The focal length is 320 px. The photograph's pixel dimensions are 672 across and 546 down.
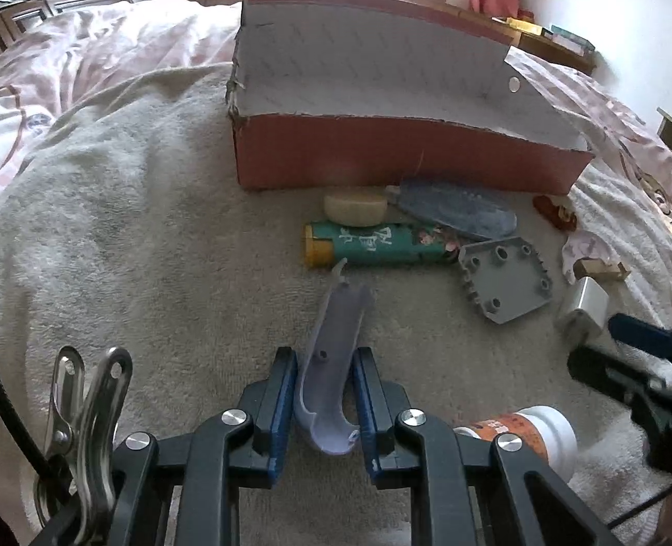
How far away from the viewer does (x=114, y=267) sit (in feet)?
0.423

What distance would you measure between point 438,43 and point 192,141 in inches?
9.85

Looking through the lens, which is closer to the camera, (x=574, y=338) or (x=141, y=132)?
(x=574, y=338)

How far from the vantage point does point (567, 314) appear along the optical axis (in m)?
0.143

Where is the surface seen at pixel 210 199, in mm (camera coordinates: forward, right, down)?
(161, -68, -40)

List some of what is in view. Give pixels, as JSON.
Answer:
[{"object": "pink patterned quilt", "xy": [83, 47]}]

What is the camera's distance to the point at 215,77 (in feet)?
0.812

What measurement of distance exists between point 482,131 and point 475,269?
0.079 metres

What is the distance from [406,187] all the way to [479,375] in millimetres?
108

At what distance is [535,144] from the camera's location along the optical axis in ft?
0.549

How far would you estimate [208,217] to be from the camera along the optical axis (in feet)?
0.504

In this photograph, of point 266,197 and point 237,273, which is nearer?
point 237,273

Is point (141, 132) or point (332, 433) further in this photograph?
point (141, 132)

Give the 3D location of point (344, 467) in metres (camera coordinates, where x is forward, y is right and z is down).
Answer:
(0.102, 0.004, 0.072)

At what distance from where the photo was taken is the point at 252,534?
3.22 inches

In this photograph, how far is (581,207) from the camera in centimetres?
22.4

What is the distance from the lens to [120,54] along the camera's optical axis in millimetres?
335

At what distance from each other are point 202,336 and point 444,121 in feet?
0.512
